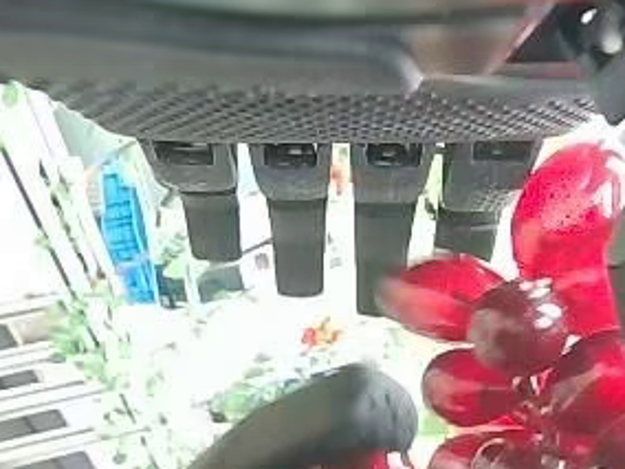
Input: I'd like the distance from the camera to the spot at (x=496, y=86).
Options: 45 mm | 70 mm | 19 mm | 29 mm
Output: 70 mm
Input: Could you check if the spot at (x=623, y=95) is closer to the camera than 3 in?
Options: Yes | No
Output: Yes
